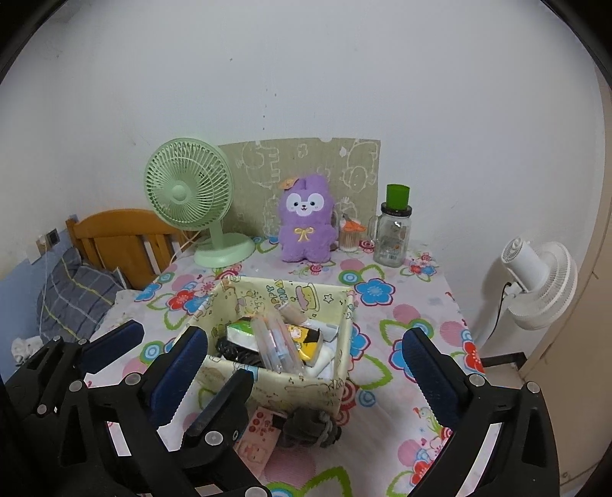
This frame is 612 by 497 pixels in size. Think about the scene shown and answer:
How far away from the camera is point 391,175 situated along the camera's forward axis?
0.556m

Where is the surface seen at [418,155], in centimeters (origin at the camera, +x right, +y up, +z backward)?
(29.6, 27.7, -51.3)

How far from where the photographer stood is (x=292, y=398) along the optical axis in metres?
0.220

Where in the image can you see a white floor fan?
[539,283]

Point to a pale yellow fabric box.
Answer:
(337, 367)

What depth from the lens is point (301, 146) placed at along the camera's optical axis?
1.824ft

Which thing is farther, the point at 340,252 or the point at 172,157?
the point at 340,252

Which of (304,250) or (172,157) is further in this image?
(304,250)

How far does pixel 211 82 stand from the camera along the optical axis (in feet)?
1.557

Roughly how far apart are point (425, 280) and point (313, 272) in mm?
254

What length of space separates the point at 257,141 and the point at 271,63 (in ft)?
0.746

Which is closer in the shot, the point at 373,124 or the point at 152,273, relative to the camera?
the point at 373,124

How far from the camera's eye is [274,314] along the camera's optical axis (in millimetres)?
305

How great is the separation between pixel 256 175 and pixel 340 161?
9.10 inches

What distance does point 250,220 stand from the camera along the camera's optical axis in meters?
0.687

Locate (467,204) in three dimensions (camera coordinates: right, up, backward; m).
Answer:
(0.471, 0.166, -0.546)

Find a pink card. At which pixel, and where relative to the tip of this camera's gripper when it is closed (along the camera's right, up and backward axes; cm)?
(258, 430), offset (-5.4, -15.9, -9.0)

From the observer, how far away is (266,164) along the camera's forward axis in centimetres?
59.3

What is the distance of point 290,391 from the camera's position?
0.211 metres

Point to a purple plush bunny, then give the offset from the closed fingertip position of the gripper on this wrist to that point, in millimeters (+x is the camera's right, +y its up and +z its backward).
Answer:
(305, 221), offset (2, 130, -405)

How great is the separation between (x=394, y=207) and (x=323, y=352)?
13.29 inches
